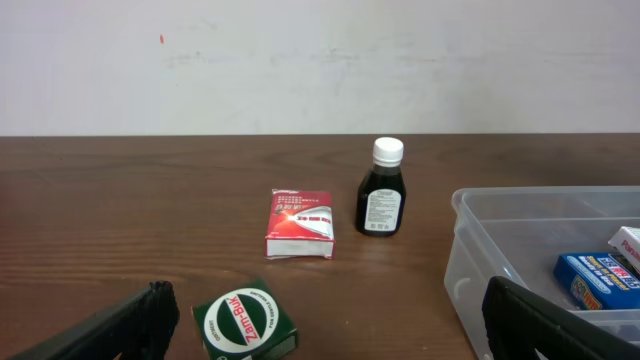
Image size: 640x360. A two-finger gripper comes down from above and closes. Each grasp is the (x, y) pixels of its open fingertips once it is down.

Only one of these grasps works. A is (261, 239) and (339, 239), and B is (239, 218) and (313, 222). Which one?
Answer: A

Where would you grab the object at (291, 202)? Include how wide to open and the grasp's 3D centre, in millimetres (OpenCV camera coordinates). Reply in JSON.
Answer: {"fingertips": [[262, 228], [340, 228]], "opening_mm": 87, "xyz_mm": [-24, 54, 367]}

